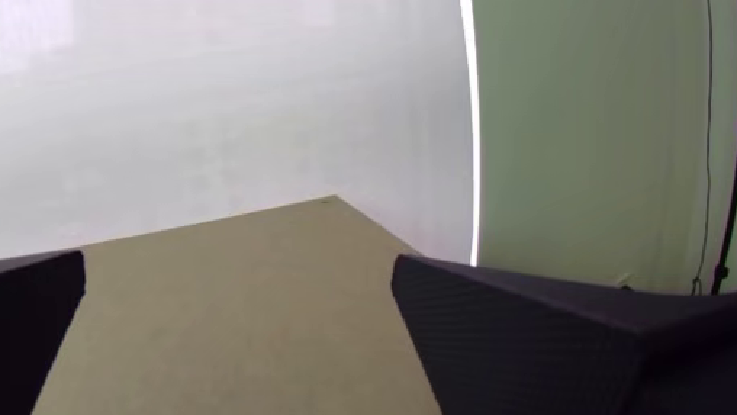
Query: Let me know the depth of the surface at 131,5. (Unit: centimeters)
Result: roughly 47.9 cm
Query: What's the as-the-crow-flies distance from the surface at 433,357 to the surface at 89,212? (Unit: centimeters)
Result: roughly 53.7 cm
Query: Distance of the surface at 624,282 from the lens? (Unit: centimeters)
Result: roughly 117.1 cm
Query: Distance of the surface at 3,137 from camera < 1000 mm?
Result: yes
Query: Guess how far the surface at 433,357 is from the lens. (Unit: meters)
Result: roughly 0.099 m
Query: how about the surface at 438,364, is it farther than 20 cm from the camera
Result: no
